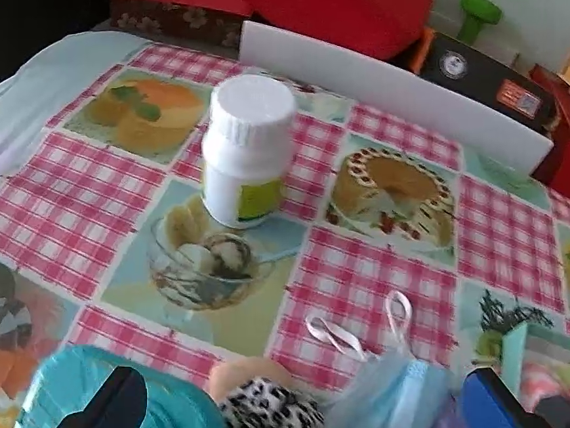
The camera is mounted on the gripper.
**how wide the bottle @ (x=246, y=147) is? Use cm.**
5.7 centimetres

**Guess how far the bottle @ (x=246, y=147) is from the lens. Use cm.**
22.4 centimetres

